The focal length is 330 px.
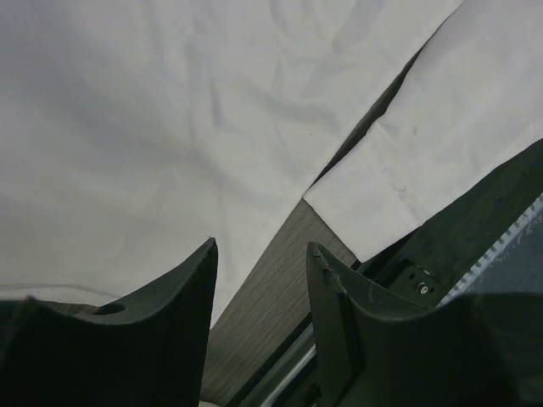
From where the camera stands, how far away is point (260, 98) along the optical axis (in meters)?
0.183

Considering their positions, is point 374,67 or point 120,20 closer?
point 120,20

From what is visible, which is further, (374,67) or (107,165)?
(374,67)

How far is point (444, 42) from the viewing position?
0.692 ft

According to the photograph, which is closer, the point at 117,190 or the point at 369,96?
the point at 117,190

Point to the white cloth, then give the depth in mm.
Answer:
(170,128), 172 mm

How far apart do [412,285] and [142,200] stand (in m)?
0.252

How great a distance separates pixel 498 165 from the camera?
0.277 meters

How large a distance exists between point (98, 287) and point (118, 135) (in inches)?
3.71

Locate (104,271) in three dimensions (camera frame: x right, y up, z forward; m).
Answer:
(-0.098, -0.039, 0.194)

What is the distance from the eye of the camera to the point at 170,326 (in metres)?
0.071

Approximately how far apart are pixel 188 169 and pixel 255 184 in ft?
0.141

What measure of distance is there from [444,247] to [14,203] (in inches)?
12.61

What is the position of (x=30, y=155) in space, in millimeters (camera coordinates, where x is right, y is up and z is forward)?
(-113, 23, 155)

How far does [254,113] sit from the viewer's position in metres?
0.186

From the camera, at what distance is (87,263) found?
0.613ft

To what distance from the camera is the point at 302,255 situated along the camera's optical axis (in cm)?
25.0

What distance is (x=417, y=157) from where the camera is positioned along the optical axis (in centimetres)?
23.9
